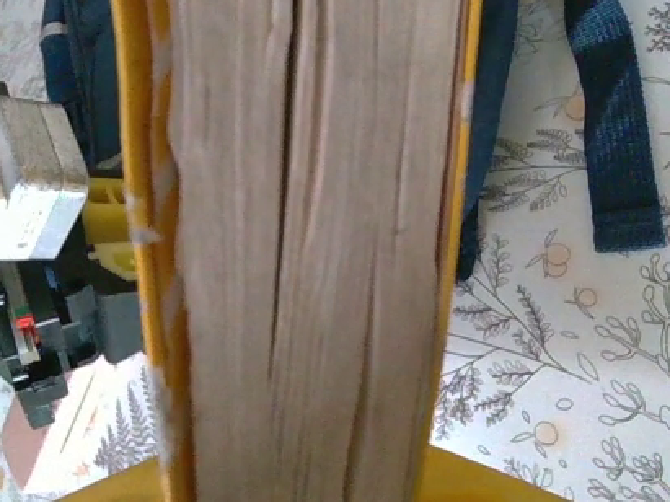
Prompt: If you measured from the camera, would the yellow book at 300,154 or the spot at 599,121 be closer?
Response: the yellow book at 300,154

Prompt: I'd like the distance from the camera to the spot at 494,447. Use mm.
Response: 267 mm

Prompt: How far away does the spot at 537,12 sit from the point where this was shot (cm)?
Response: 27.6 cm

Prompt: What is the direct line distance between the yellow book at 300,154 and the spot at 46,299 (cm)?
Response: 20.7 cm

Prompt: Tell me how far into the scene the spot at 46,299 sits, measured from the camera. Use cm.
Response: 22.6 cm

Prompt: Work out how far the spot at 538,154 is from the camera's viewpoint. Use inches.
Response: 10.6 in

